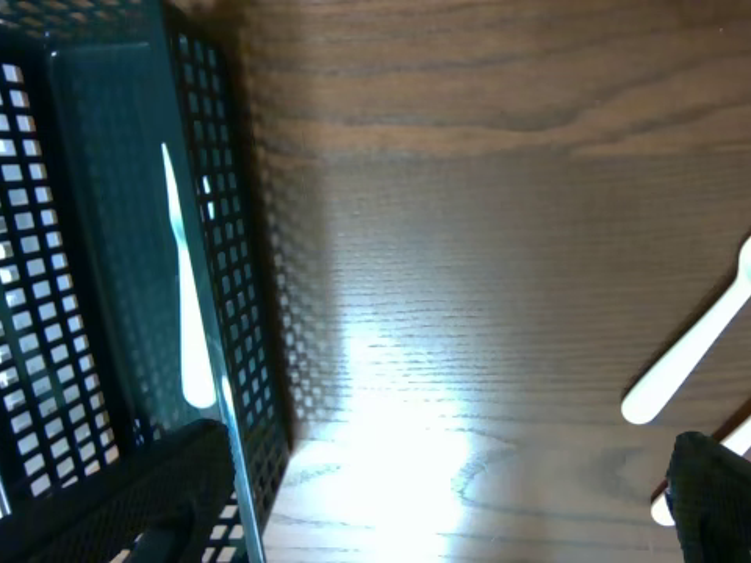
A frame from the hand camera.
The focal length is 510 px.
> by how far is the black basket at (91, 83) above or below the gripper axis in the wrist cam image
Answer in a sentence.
Offset is 5.4 cm up.
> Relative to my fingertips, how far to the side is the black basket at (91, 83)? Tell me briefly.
19.6 cm to the left, roughly.
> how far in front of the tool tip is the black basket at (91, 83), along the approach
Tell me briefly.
22.2 cm forward.
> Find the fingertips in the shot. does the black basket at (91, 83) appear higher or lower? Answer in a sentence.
In the shot, the black basket at (91, 83) appears higher than the fingertips.
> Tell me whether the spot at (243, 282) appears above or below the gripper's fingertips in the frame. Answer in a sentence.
The spot at (243, 282) appears above the gripper's fingertips in the frame.
